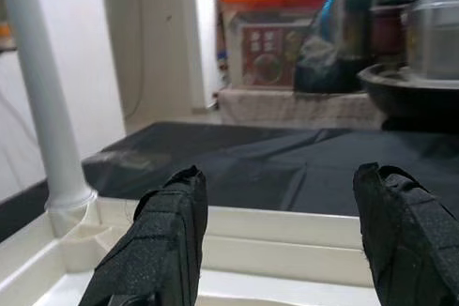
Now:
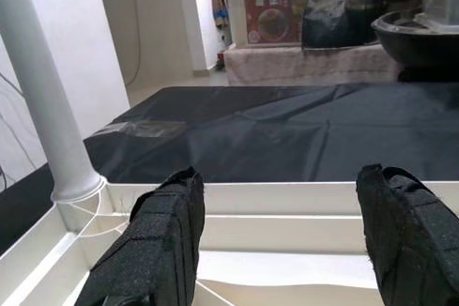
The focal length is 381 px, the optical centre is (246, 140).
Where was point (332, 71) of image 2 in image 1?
[322, 116]
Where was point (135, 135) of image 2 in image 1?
[120, 165]
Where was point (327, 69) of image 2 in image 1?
[316, 114]
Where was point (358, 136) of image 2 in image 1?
[333, 178]
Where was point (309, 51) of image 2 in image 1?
[300, 95]
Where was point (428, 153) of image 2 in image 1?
hidden
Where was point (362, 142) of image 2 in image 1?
[336, 184]
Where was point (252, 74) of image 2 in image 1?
[245, 114]
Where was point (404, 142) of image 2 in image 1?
hidden
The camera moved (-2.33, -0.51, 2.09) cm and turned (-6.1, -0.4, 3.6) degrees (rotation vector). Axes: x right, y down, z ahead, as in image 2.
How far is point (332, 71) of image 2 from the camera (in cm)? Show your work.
Match in image 1: (322, 116)
Lens distortion: small
Without the rotation = (322, 116) rotated by (6.1, 0.4, -3.6) degrees = (323, 70)
Parallax in x = 323 - 332 = -9 px, too small to triangulate
Estimated depth ≈ 102.7 cm
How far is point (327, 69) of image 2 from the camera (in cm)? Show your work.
Match in image 1: (316, 114)
Lens distortion: small
Without the rotation = (316, 114) rotated by (6.1, 0.4, -3.6) degrees = (317, 68)
Parallax in x = 317 - 327 = -10 px
Pixels from centre = 317 - 246 = 71 px
Depth = (focal length * move right - pixels from centre * move ahead) / parallax = (381 * (-2.33) - 71 * 2.09) / (-10) = (-887.73 - 148.39) / (-10) = -1036.12 / (-10) = 103.6 cm
